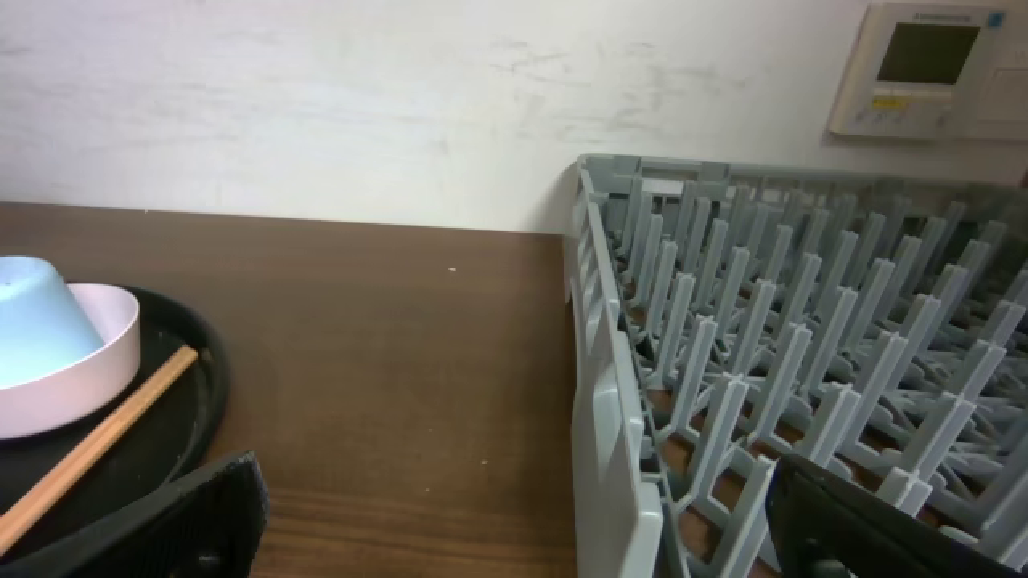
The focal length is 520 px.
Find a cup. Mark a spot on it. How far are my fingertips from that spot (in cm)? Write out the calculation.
Where the fingertips would meet: pixel (508, 478), depth: about 9.5 cm
Cup: pixel (48, 331), depth: about 30.0 cm
Ahead = object depth - fingertip depth = 30.0 - 9.5 = 20.5 cm
Right of the fingertips: about -26.7 cm
Down from the fingertips: about -0.9 cm
Distance = sqrt(ahead^2 + right^2 + down^2) = sqrt(20.5^2 + (-26.7)^2 + (-0.9)^2) = 33.7 cm
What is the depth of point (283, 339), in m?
0.42
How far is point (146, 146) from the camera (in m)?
0.59
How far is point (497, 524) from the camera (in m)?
0.28
